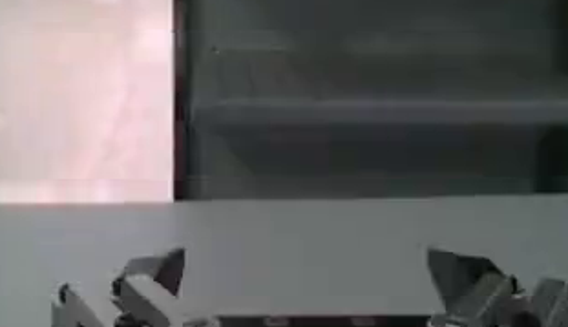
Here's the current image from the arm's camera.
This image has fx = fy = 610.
[request] Looking at this photo, what's the depth of point [203, 92]? Tell me briefly.
[reply] From where the picture was taken, point [203, 92] is about 43.9 in away.
[request] Is the camera closer to point [514, 242] than to point [395, 66]?
[reply] yes
[request] Which of point [92, 119] and point [499, 117] is at the greater distance from the camera? Tell me briefly.
[reply] Between point [92, 119] and point [499, 117], the more distant from the lens is point [92, 119].
[request] Could you tell me how far apart point [395, 66] and point [92, 119] really are? Tell me briefly.
[reply] Measured in 3D, the distance from point [395, 66] to point [92, 119] is 32.4 in.
[request] Between point [240, 238] and point [565, 84], which is further from where the shot was taken? Tell me briefly.
[reply] Of point [565, 84] and point [240, 238], the more distant from the viewpoint is point [565, 84].
[request] How far do you reckon point [499, 117] is from point [240, 238]? Tell me briefly.
[reply] A straight line from point [499, 117] to point [240, 238] would be 31.0 in long.
[request] How far is point [514, 242] from point [203, 92]? Tell me briefly.
[reply] The real-world distance between point [514, 242] and point [203, 92] is approximately 28.8 in.
